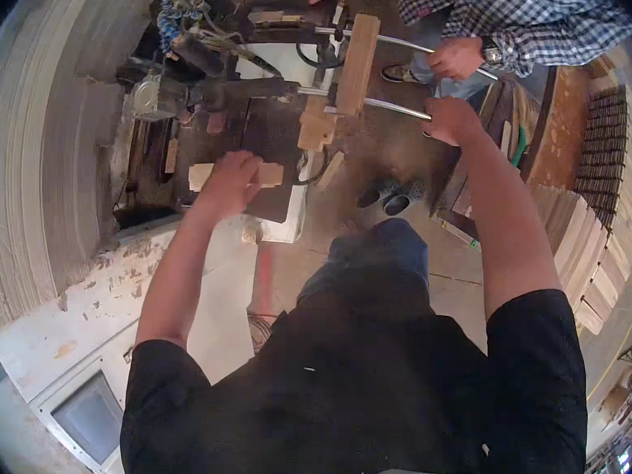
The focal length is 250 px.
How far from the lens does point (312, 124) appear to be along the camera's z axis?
1.564 feet

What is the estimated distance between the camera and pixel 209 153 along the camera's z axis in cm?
53.6

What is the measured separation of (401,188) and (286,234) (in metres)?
0.631

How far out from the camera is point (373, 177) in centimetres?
122.4

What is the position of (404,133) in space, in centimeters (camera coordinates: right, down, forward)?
(46.6, -55.3, 119.3)

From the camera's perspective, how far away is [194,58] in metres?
0.355

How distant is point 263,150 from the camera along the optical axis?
1.674 feet

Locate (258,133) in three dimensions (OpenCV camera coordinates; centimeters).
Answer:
(-12.4, -22.6, 50.3)

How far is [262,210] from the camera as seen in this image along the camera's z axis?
52.8 cm

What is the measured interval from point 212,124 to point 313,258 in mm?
1089

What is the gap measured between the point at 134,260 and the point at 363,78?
61.1 cm

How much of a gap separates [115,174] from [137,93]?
3.767 ft

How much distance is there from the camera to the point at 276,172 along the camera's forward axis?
0.520 meters

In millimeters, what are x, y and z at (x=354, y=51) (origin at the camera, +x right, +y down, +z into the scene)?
(74, -361, 386)

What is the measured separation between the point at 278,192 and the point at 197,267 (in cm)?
23.4

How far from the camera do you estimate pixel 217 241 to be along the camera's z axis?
0.907 meters

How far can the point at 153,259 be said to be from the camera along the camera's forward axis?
1.696 ft
